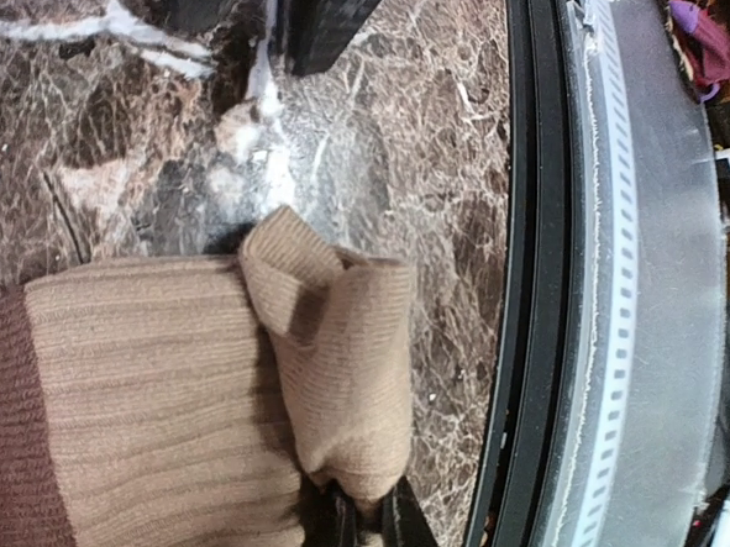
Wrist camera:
What is the distance between the camera and point (x=87, y=85)? (Unit: m) Answer in JSON. -> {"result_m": 0.072}
What is the distance between the camera and point (x=14, y=226)? (Unit: m) Answer in JSON. -> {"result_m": 0.064}
What is the distance between the camera and point (x=213, y=87)? (Unit: m) Answer in JSON. -> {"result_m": 0.088}
What is the distance between the camera and point (x=498, y=489)? (Unit: m) Answer in JSON. -> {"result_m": 0.143}
